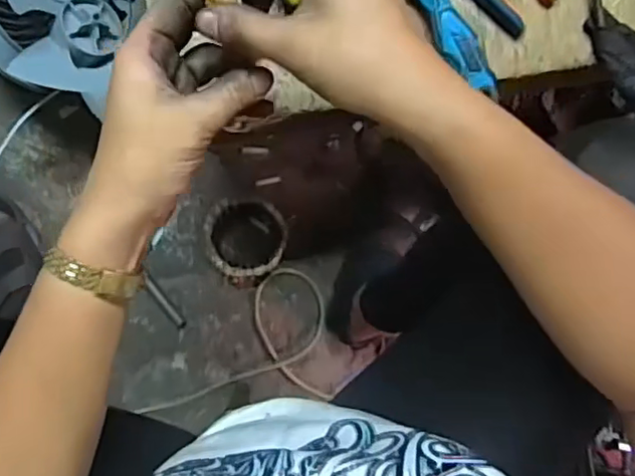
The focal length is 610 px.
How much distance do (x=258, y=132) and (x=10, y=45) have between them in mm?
309

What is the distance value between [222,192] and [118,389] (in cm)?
29.2

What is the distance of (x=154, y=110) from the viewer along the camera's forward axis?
0.292m

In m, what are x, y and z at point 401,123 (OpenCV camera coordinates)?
(0.038, -0.054, 0.294)

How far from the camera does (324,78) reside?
0.290m

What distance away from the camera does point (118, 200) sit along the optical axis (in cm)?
29.3

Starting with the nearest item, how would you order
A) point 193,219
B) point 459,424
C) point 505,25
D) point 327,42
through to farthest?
point 327,42
point 505,25
point 459,424
point 193,219

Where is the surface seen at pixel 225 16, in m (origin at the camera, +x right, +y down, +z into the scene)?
(-0.045, -0.107, 0.290)

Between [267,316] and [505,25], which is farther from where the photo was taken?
[267,316]

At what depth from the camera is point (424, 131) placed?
0.965 ft

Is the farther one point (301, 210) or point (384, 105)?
point (301, 210)

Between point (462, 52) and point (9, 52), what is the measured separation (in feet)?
1.488

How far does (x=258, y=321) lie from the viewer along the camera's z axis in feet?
2.603

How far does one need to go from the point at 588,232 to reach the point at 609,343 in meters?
0.055

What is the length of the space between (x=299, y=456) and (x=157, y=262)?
1.655 ft

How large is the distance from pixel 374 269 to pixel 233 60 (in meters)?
0.416

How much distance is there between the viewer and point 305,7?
11.52 inches

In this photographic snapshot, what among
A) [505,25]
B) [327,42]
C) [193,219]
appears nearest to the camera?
[327,42]

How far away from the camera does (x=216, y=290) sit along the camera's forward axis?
0.785 meters

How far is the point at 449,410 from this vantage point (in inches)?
21.67

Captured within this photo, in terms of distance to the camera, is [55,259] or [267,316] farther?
[267,316]

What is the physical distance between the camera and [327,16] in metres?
0.283

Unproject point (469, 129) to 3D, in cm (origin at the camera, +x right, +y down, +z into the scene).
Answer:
(6.8, -5.0, 29.0)
